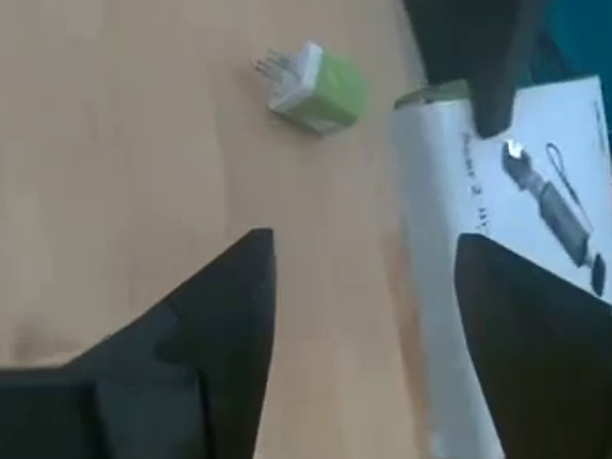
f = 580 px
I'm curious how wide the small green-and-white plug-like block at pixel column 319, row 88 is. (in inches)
1.9in
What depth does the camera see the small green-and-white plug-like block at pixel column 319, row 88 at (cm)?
27.9cm
